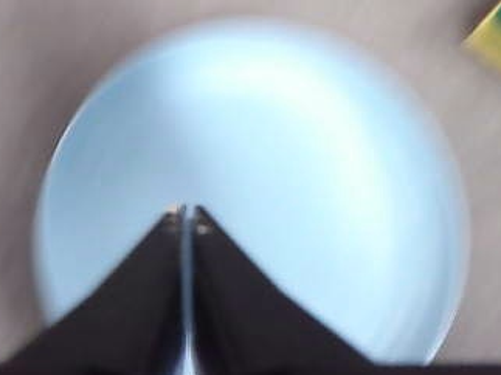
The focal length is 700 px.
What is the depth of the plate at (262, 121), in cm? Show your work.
Actual size ≈ 20.9 cm
Edge pixels: (52, 156), (463, 208)
Size in the image = √((463 − 52)² + (208 − 156)²) = 414 px
Distance from the camera = focal length × actual size / size in the image = 700 × 20.9 / 414 = 35.3 cm
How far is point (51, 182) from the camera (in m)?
0.344
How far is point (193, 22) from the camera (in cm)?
41.6
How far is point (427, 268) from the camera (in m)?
0.345
